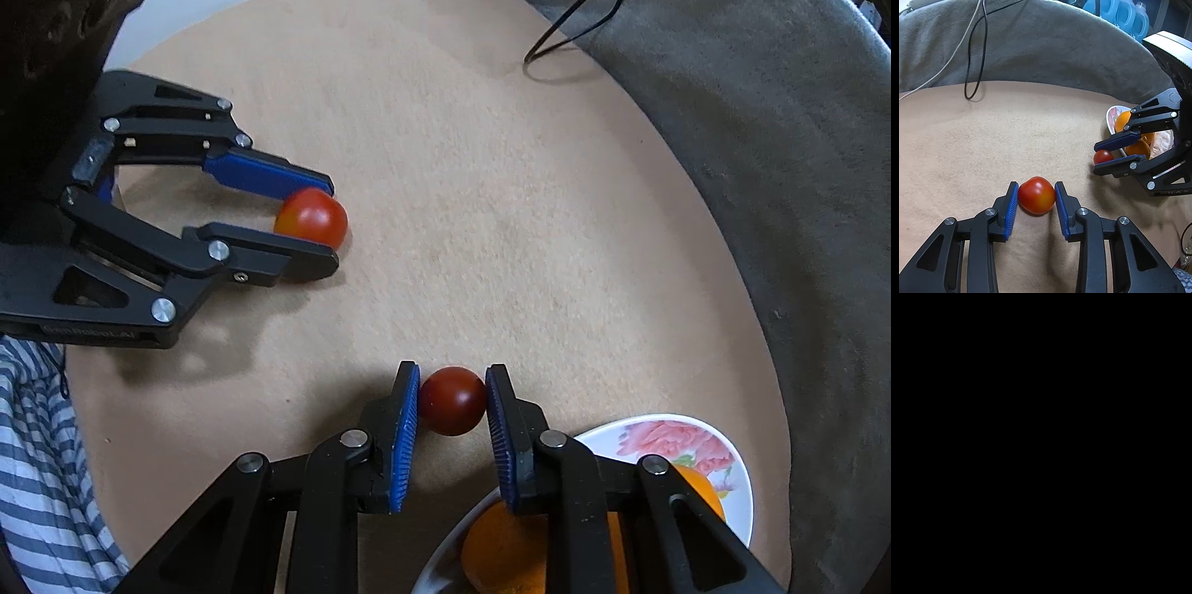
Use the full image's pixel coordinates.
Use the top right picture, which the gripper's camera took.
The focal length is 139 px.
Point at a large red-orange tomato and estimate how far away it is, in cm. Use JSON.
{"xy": [1036, 195], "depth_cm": 10.6}
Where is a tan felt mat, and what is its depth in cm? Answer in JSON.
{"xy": [972, 144], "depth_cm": 15.2}
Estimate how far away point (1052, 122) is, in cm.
20.2
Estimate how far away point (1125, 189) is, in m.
0.155
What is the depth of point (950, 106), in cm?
18.1
